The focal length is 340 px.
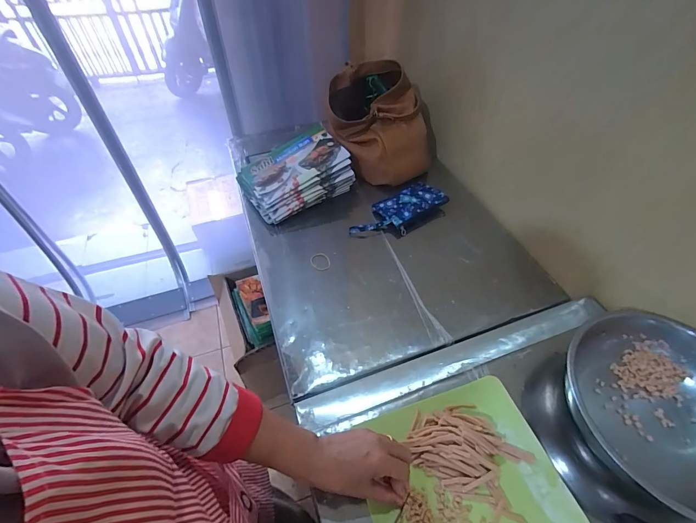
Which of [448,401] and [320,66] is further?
[320,66]

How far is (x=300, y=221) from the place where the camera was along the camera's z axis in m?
0.925

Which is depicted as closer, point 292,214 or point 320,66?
point 292,214

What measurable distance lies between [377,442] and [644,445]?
15.13 inches

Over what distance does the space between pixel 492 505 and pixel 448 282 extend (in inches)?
16.84

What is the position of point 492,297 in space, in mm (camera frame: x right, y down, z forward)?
(307, 77, 722)

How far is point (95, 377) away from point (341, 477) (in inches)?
10.51

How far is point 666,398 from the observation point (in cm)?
51.0

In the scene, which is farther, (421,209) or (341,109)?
(341,109)

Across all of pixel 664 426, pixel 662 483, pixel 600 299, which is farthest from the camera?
pixel 600 299

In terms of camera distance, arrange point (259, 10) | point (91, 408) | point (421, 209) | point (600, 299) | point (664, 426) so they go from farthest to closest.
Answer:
point (259, 10), point (421, 209), point (600, 299), point (664, 426), point (91, 408)

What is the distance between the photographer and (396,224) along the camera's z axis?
0.845 m

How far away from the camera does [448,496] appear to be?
42.6 centimetres

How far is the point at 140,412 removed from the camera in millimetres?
312

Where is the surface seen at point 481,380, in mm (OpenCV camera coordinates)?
(201, 179, 510)

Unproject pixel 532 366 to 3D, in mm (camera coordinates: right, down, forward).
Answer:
(304, 173, 560)

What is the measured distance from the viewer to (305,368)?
2.036 ft

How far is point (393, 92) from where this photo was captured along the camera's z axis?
953 millimetres

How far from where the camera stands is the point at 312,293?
2.409ft

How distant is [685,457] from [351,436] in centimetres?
45.6

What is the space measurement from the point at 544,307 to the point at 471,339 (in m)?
0.202

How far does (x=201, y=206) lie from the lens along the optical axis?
1965 millimetres

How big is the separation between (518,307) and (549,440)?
24.3 centimetres
